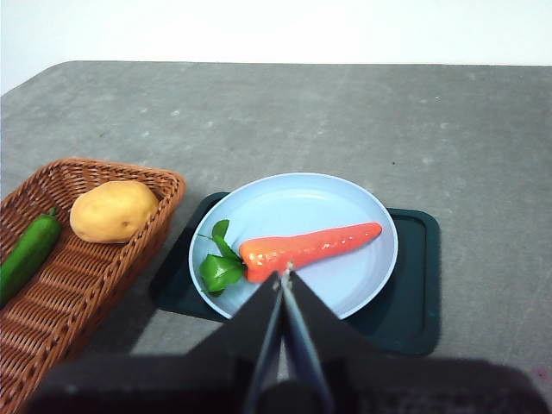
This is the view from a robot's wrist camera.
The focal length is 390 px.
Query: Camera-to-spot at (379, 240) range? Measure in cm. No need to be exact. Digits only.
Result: 38
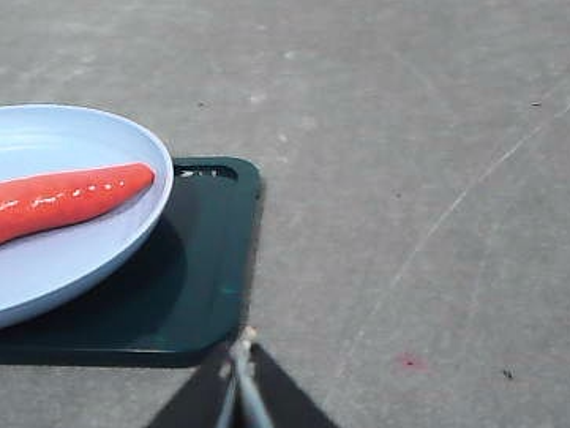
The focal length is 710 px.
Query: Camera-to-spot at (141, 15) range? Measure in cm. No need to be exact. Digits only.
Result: 67
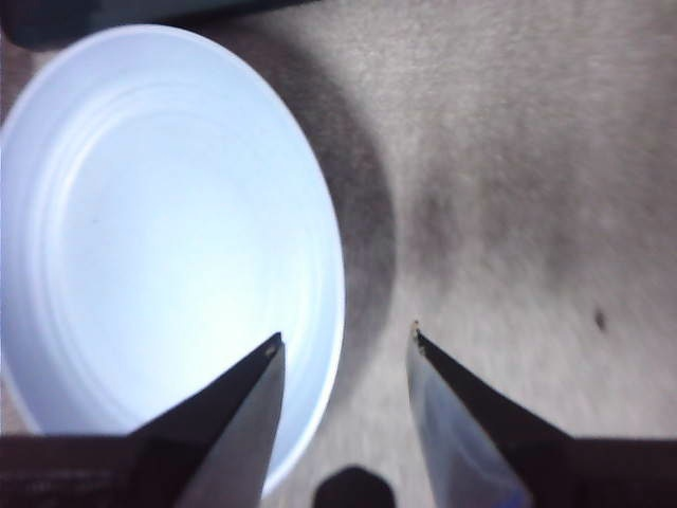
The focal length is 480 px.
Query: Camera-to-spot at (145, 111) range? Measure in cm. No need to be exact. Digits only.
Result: 22
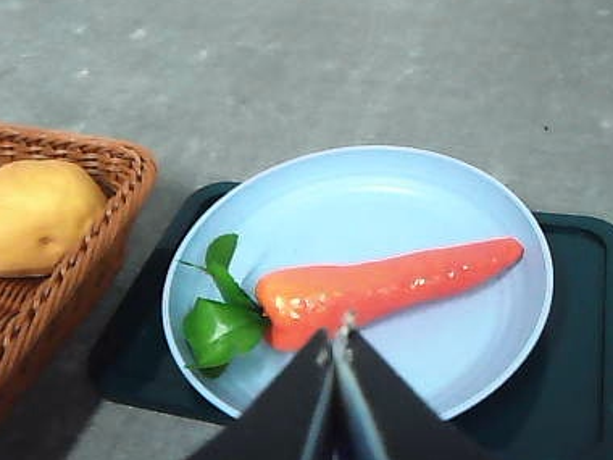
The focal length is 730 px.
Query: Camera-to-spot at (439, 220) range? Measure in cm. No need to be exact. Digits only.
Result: 41
